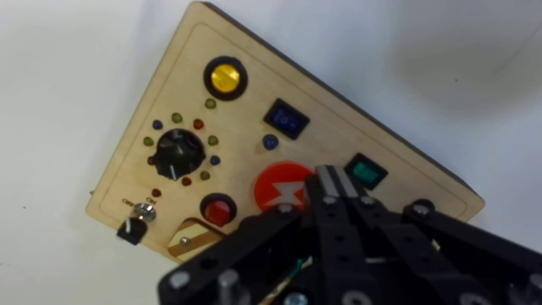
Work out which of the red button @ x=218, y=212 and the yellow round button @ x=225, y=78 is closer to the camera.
the yellow round button
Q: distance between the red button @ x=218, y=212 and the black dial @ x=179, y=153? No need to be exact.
roughly 43 millimetres
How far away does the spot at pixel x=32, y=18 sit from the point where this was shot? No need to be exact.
roughly 181 millimetres
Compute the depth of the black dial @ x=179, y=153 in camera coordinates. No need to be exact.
roughly 163 millimetres
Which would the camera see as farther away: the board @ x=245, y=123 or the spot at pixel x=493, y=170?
the spot at pixel x=493, y=170
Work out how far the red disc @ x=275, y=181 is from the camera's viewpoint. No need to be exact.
roughly 177 millimetres
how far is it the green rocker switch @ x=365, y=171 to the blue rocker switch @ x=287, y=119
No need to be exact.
roughly 52 millimetres
